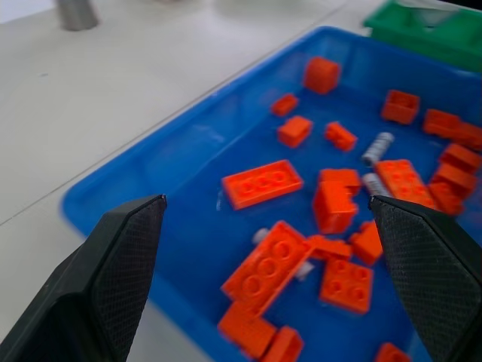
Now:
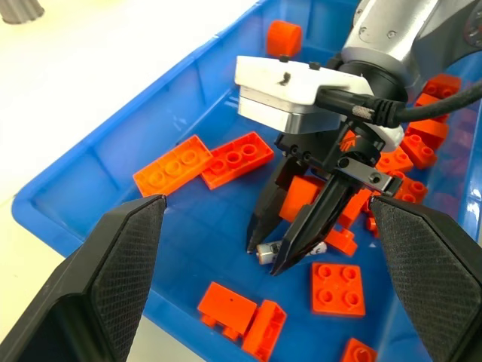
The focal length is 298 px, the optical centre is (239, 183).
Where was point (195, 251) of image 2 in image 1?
[218, 267]
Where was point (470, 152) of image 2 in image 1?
out of view
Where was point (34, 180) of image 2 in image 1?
[82, 179]
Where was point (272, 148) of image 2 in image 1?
[300, 178]
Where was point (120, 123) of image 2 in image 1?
[166, 136]
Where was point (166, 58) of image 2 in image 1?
[207, 78]
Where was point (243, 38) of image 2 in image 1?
[285, 69]
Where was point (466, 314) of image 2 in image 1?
on the gripper
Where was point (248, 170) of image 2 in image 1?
[277, 196]
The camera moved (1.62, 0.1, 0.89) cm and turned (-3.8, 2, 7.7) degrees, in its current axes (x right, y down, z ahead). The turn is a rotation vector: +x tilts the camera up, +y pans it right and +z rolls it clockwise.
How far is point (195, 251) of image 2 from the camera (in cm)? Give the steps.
Same point in image 1: (218, 267)
Lens distortion: small
Without the rotation = (218, 267) rotated by (3.8, -2, -7.7) degrees = (218, 249)
Shift in x = 218 - 195 = 23 px
Pixels from centre = 218 - 239 = -21 px
Depth = (focal length · move right - pixels from centre · move ahead) / shift = (298 · 1.62 - (-21) · 0.89) / 23 = (482.76 - (-18.69)) / 23 = 501.45 / 23 = 21.8 cm
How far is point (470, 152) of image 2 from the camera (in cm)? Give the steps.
Same point in image 1: out of view, so can't triangulate
Depth ≈ 18.5 cm
